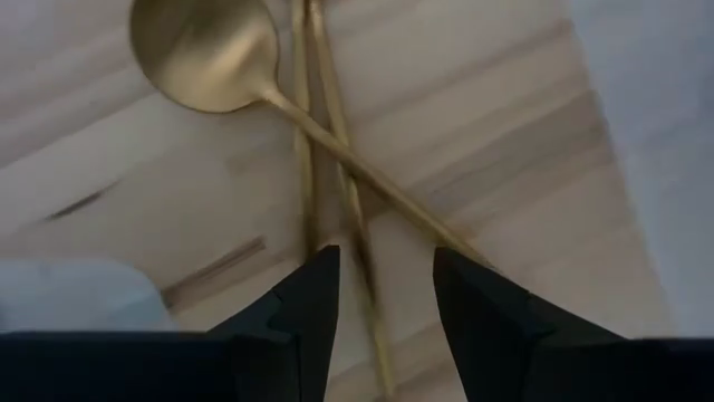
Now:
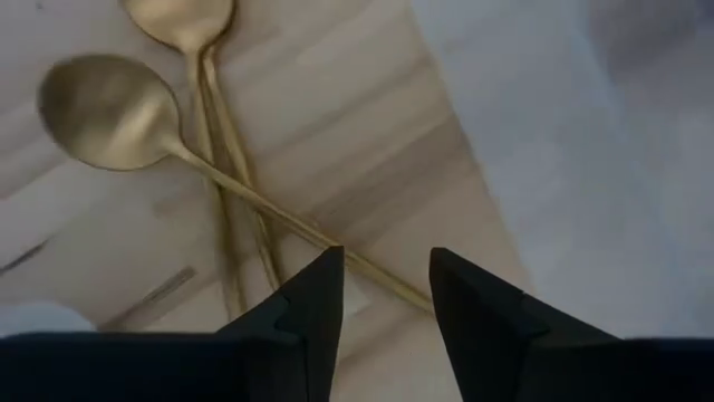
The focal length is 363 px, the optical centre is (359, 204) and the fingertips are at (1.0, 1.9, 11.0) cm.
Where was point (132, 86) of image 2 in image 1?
[231, 10]
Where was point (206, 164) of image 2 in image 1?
[300, 111]
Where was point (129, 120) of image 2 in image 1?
[222, 52]
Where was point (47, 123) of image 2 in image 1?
[135, 39]
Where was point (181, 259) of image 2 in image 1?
[254, 228]
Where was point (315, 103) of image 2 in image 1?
[427, 63]
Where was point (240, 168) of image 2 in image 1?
[337, 128]
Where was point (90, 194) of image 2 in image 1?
[168, 139]
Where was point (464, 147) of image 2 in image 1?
[597, 132]
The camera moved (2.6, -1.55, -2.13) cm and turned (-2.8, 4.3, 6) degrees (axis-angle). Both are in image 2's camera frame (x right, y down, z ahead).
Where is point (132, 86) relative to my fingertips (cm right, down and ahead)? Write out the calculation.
Same point in image 1: (231, 10)
Lens distortion: small
With the camera's turn undone = (231, 10) rotated by (2.8, -4.3, -6) degrees = (173, -3)
Disparity in y = -3 - 86 = -89 px
Pixels from centre = -3 - 204 = -207 px
Depth = (focal length · move down - pixels from centre · move ahead) / disparity = (363 · (-1.55) - (-207) · (-2.13)) / (-89) = (-562.65 - 440.91) / (-89) = -1003.56 / (-89) = 11.3 cm
Right of the camera = (x - centre x) · depth / focal length = (132 - 359) · 11.3 / 363 = -7.1 cm
Down from the camera = (y - centre y) · depth / focal length = (86 - 204) · 11.3 / 363 = -3.7 cm
From the fingertips = (right, down, depth) - fingertips = (-7.1, -3.7, 11.3) - (1.0, 1.9, 11.0) = (-8.1, -5.6, 0.3) cm
Between the fingers? no
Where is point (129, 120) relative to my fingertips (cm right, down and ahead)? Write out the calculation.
Same point in image 1: (222, 52)
Lens distortion: small
With the camera's turn undone = (222, 52) rotated by (2.8, -4.3, -6) degrees = (169, 43)
Disparity in y = 43 - 120 = -77 px
Pixels from centre = 43 - 204 = -161 px
Depth = (focal length · move down - pixels from centre · move ahead) / disparity = (363 · (-1.55) - (-161) · (-2.13)) / (-77) = (-562.65 - 342.93) / (-77) = -905.58 / (-77) = 11.8 cm
Right of the camera = (x - centre x) · depth / focal length = (129 - 359) · 11.8 / 363 = -7.5 cm
Down from the camera = (y - centre y) · depth / focal length = (120 - 204) · 11.8 / 363 = -2.7 cm
From the fingertips = (right, down, depth) - fingertips = (-7.5, -2.7, 11.8) - (1.0, 1.9, 11.0) = (-8.5, -4.6, 0.8) cm
Between the fingers? no
